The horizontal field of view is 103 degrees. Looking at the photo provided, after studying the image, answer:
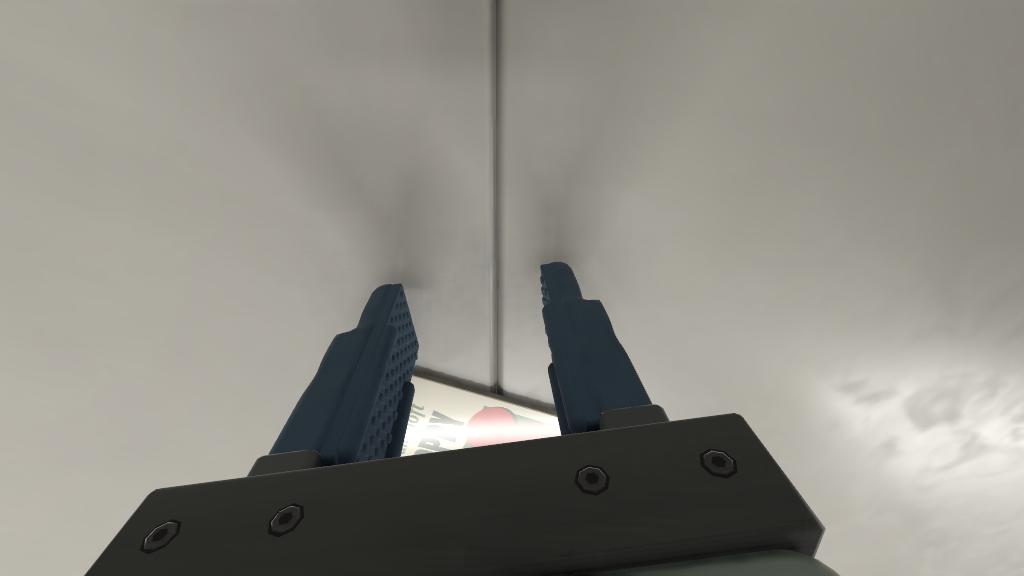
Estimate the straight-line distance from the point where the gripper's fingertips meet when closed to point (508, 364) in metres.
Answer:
0.044

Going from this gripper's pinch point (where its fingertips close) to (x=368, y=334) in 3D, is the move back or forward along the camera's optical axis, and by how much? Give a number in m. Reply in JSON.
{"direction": "back", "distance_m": 0.036}

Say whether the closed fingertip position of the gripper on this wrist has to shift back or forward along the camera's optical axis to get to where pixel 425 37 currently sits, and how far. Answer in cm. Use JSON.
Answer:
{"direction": "back", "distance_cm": 2.7}

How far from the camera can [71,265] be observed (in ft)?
0.502

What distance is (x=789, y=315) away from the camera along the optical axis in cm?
18.1

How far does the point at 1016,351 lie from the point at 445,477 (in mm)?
285

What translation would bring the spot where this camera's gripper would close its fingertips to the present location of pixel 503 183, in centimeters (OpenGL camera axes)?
(1.0, 4.4, 0.5)

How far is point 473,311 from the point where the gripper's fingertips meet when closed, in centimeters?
1.9

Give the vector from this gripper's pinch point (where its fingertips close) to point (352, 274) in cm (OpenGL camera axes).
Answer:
(-4.9, 1.2, -0.8)

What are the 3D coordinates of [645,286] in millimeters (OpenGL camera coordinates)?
(55, 1, -170)

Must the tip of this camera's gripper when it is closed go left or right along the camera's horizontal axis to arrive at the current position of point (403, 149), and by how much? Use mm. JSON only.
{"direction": "left", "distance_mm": 24}

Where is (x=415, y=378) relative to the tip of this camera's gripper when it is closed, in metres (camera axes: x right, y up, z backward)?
(-0.029, -0.033, -0.028)

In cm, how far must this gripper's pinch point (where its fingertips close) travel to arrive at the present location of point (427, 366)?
4.8

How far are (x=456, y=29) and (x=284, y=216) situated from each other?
0.087 metres

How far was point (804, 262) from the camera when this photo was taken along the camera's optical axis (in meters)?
0.169

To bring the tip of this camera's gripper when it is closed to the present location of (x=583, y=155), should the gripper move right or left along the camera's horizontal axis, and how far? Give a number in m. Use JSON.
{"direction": "right", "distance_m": 0.038}

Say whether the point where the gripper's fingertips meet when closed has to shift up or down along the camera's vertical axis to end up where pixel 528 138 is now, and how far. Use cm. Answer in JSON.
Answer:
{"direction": "up", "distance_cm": 5.8}

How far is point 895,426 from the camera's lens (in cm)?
21.7

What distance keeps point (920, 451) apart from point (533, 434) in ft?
0.709

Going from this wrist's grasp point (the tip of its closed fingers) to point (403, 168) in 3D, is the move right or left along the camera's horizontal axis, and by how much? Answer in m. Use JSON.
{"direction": "left", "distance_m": 0.025}
